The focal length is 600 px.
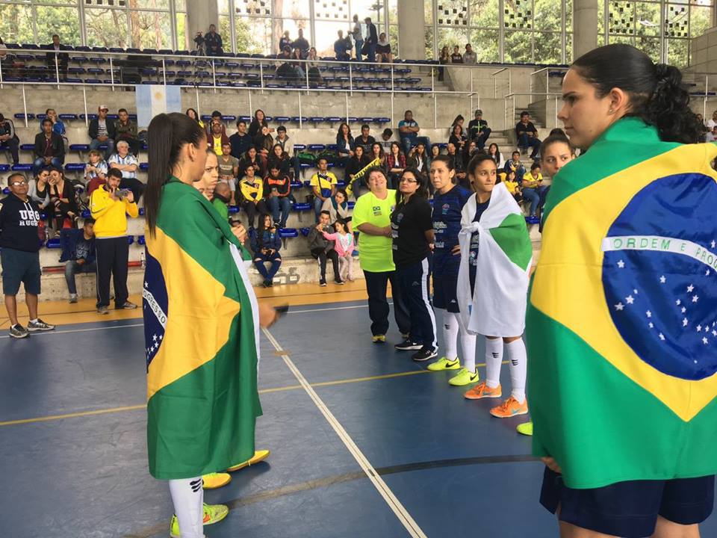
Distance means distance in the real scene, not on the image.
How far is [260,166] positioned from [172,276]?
9577 mm

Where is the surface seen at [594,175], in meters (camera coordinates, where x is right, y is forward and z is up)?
(0.53, 1.35, 0.21)

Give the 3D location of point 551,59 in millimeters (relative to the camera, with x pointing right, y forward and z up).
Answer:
(7535, 23453, 8177)

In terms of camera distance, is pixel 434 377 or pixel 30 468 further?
pixel 434 377

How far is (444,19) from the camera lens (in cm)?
2239

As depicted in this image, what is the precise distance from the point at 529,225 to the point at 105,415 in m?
10.0

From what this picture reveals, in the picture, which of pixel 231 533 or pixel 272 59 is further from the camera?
pixel 272 59

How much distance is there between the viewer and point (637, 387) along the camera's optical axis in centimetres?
136

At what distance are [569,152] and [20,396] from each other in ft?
15.0

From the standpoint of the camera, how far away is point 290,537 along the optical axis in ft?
9.12

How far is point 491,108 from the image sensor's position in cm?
1833

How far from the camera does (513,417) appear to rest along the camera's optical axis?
4.21m

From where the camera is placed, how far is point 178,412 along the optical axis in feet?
7.51

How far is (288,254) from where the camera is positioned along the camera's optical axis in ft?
37.1

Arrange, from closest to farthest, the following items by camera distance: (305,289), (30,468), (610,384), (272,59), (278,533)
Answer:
1. (610,384)
2. (278,533)
3. (30,468)
4. (305,289)
5. (272,59)

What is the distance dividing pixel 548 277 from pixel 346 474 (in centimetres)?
238

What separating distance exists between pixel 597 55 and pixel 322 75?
17521 mm

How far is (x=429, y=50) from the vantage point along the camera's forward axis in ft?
73.6

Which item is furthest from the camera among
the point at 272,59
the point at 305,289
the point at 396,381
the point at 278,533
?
the point at 272,59

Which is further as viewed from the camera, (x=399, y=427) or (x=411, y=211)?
(x=411, y=211)

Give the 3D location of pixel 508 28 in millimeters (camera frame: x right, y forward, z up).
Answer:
(5799, 23156, 9253)

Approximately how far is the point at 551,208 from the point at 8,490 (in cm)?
336

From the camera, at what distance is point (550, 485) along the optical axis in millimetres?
1537
